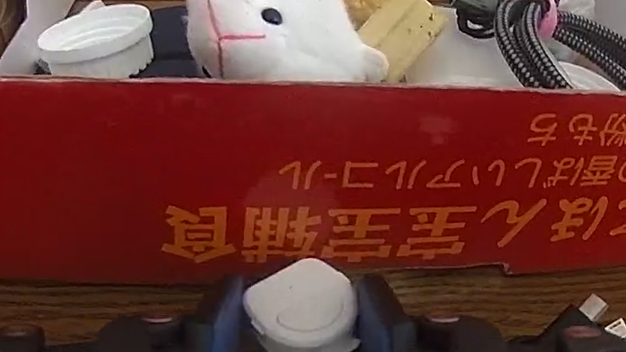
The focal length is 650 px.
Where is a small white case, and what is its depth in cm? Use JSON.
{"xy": [301, 312], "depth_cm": 13.4}
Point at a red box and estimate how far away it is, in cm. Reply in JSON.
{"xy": [324, 176], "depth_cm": 16.1}
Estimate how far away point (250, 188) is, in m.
0.161
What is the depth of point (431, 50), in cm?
23.4
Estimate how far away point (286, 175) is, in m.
0.160
